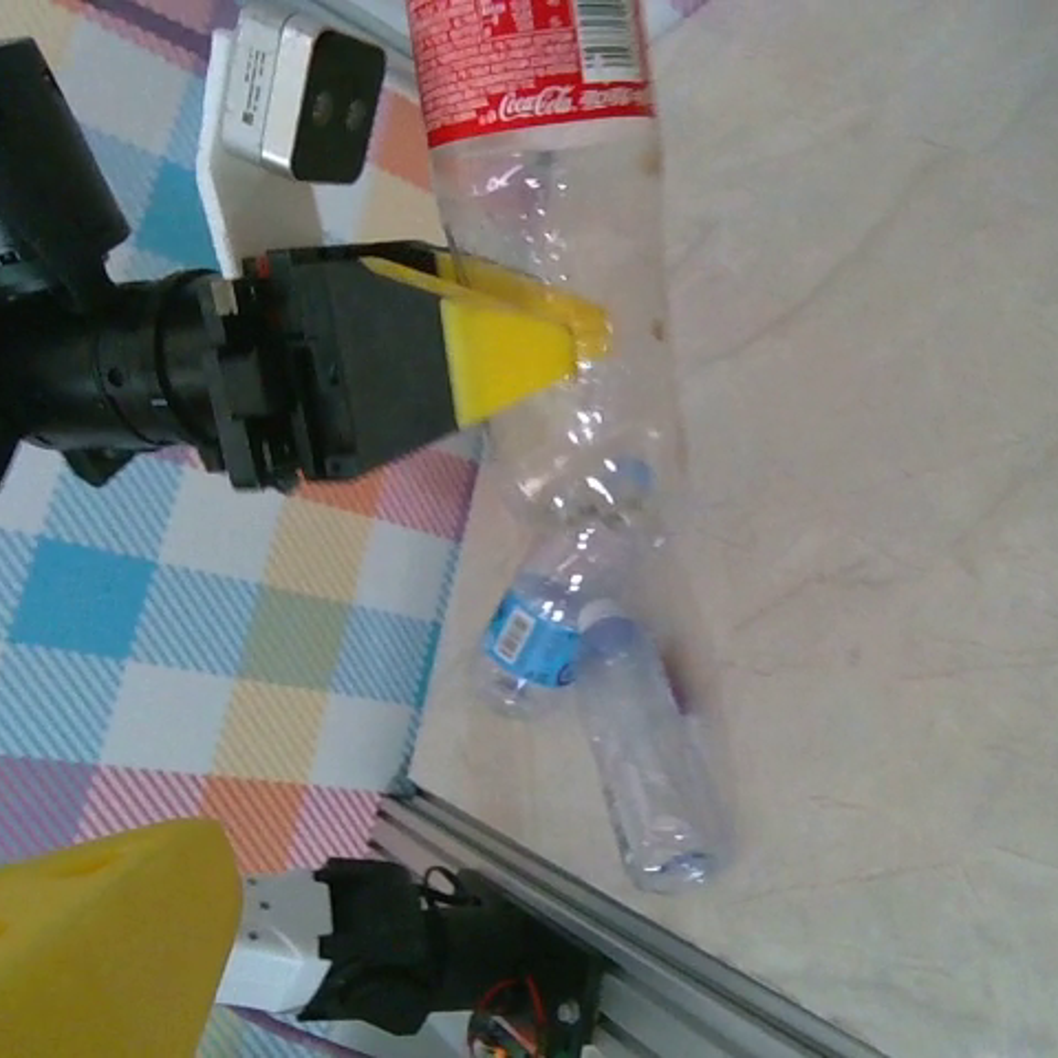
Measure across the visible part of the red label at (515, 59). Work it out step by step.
Physical span ≈ 6.1 cm
Opposite edges: (419, 74), (641, 41)
Span in pixels = √((641 − 419)² + (74 − 41)²) = 224 px
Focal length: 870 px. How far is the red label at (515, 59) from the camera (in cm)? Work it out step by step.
Depth = focal length × physical span / span in pixels = 870 × 6.1 / 224 = 23.7 cm
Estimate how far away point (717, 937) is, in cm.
44.7
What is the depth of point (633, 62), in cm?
23.1
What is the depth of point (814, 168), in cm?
54.8
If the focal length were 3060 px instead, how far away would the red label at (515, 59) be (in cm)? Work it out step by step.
Depth = focal length × physical span / span in pixels = 3060 × 6.1 / 224 = 83.3 cm
